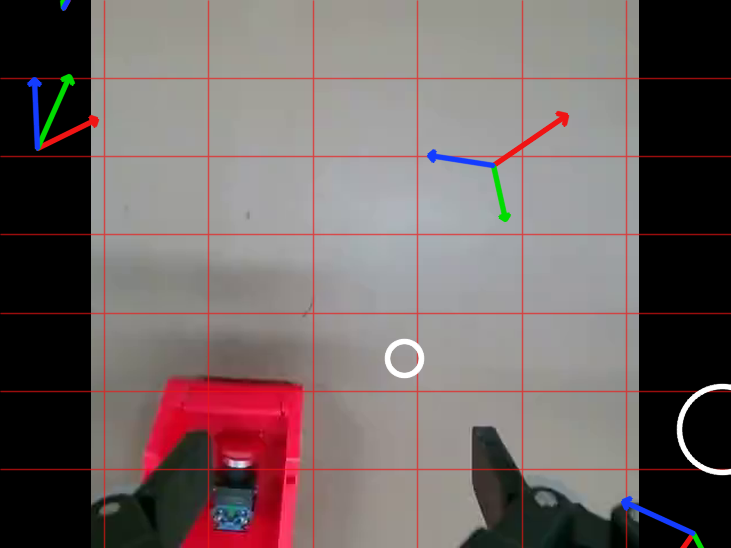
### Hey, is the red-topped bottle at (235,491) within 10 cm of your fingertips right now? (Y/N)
N

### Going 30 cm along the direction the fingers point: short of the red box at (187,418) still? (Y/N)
N

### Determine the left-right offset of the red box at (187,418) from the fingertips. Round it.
14 cm left

